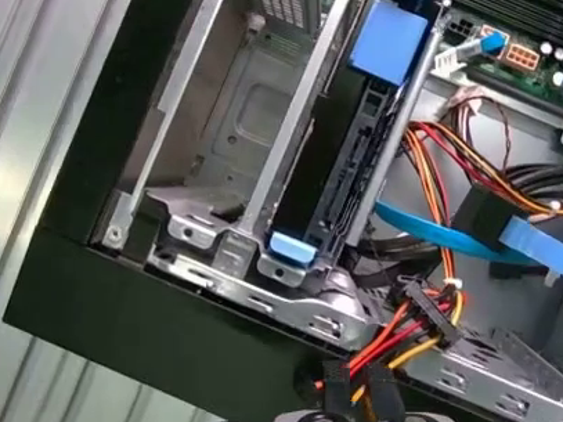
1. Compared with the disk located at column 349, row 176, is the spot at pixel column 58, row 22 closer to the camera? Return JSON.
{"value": false}
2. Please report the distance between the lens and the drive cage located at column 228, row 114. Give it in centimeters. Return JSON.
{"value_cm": 35}
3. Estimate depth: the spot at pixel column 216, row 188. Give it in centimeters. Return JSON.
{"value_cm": 35}
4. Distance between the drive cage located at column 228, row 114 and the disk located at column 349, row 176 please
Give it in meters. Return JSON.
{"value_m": 0.17}
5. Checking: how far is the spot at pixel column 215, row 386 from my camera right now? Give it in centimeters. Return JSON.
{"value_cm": 19}
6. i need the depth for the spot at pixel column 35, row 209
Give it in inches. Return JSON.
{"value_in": 15}
